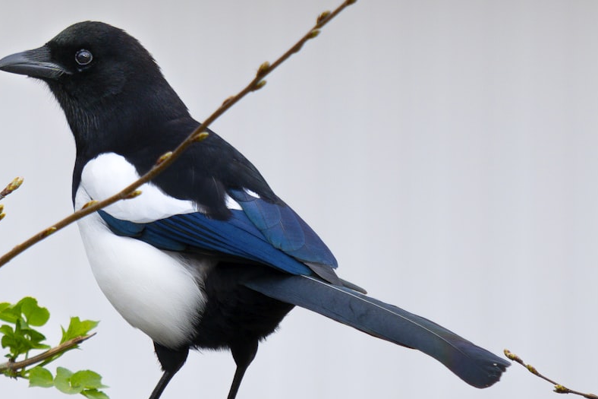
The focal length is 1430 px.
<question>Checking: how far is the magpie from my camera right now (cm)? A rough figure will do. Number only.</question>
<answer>86</answer>
